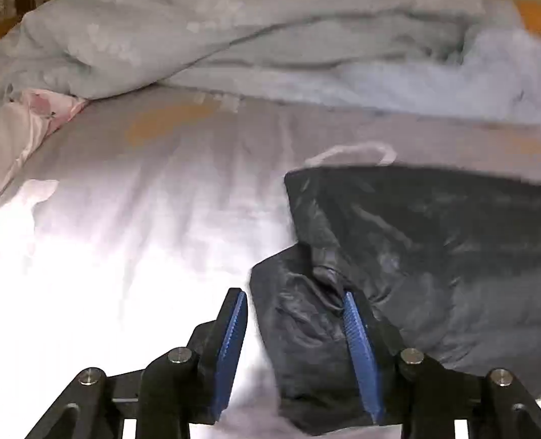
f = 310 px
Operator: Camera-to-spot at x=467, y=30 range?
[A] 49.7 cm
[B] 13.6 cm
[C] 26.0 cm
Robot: [A]
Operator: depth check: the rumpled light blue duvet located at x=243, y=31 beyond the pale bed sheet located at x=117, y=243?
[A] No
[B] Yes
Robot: [B]
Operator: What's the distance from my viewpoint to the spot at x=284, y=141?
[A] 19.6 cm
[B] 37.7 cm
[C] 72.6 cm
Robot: [B]
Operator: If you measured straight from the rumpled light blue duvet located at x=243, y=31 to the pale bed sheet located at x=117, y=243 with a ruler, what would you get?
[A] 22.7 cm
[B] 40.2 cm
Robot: [B]
